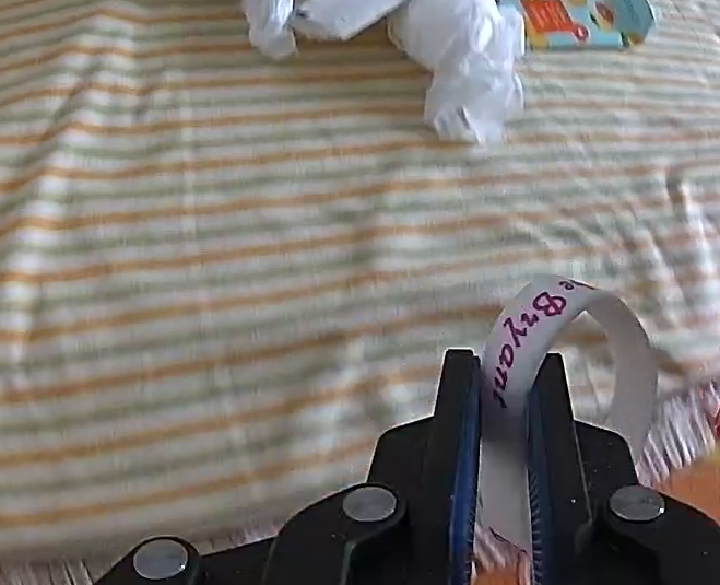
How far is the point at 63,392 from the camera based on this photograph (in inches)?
7.60

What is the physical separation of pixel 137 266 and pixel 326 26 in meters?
0.11

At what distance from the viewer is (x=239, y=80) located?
0.25 meters

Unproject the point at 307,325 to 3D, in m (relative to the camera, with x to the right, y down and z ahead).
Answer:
(-0.017, 0.011, 0.217)

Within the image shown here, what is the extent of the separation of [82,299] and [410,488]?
152mm

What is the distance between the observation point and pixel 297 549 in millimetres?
77

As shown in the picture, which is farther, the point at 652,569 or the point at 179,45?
the point at 179,45

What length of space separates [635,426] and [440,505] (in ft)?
0.23

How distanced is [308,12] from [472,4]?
6.6cm

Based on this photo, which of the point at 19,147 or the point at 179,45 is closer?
the point at 19,147

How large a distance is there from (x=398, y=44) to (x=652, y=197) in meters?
0.13

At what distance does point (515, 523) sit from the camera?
125mm

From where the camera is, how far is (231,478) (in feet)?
0.65

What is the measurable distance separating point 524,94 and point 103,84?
0.582 ft

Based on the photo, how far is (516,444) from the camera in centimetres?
11.5

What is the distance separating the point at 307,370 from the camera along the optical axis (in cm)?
21.2

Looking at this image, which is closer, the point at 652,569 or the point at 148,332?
the point at 652,569

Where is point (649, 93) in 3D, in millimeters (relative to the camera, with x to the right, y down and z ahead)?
(141, -97, 299)

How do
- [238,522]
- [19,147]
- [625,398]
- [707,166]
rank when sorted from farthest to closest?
[707,166] → [19,147] → [238,522] → [625,398]

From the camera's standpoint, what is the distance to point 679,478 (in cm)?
22.7

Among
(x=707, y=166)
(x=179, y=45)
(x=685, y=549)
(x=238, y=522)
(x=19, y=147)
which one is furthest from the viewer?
(x=707, y=166)

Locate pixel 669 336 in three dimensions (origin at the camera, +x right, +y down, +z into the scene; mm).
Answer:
(118, 19, 241)

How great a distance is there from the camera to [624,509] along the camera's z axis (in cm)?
7.7
